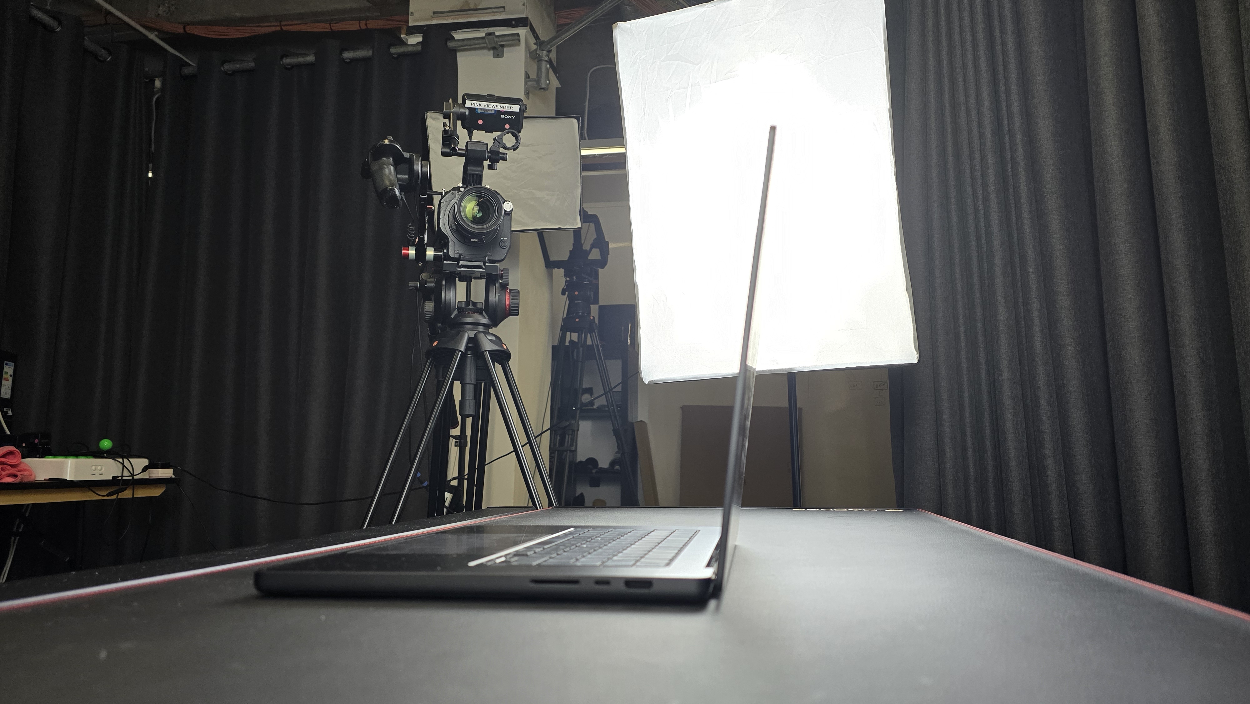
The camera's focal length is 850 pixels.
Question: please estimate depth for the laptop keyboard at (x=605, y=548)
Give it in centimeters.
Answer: About 45.6 cm from the camera.

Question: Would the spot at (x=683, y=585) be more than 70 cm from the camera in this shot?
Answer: no

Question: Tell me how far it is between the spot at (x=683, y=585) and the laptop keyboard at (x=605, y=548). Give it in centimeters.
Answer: My estimate is 7.9 cm.

